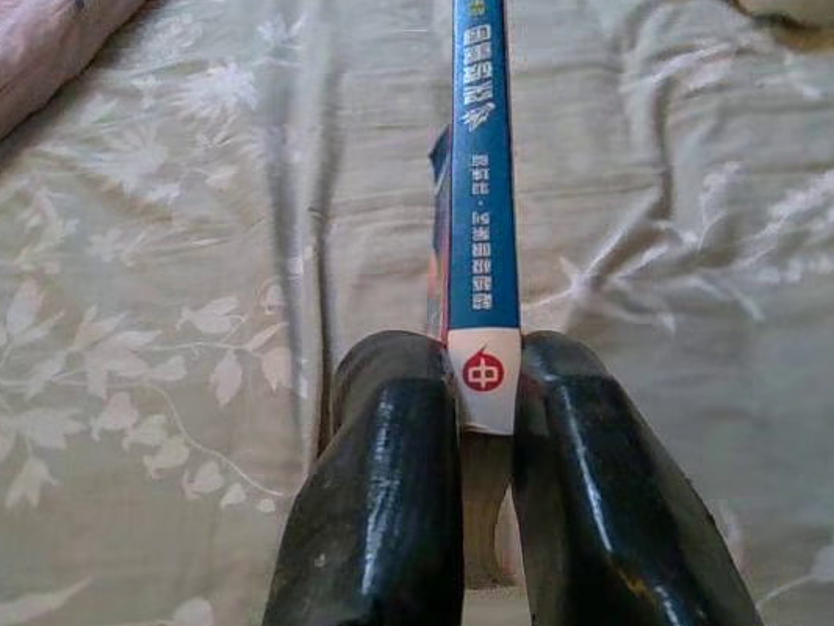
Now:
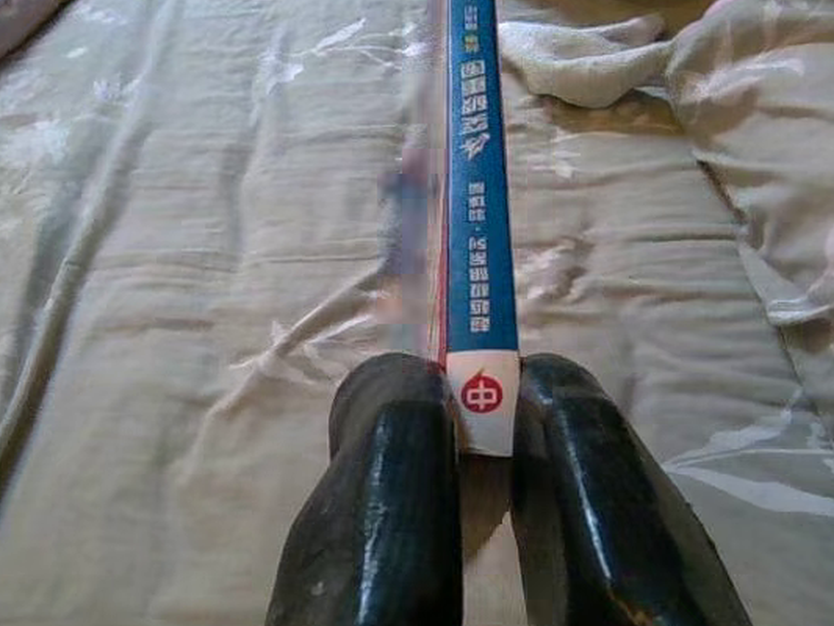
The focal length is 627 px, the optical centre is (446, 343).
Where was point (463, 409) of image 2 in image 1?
moved
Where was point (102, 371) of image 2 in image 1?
[391, 318]
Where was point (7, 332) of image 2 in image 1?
[272, 283]
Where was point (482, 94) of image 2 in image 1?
moved
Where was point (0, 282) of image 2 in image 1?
[237, 233]
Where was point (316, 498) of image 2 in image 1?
on the gripper
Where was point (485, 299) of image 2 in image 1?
moved
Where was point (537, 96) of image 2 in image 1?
[755, 18]
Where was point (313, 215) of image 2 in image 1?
[557, 148]
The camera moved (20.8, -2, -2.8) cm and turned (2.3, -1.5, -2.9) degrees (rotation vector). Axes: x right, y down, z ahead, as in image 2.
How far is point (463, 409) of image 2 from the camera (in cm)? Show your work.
In image 1: it moved, so can't triangulate
Estimated depth ~ 8.8 cm
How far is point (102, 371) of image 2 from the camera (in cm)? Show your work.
In image 1: (391, 318)
Lens distortion: small
With the camera's turn undone = (391, 318) rotated by (-2.3, 1.5, 2.9) degrees = (408, 341)
Shift in x = 408 - 102 = 306 px
Pixels from centre = 408 - 446 = -38 px
Depth = (focal length * move right - pixels from centre * move ahead) / shift = (627 * 20.8 - (-38) * (-2.8)) / 306 = (13041.6 - 106.4) / 306 = 12935.2 / 306 = 42.3 cm
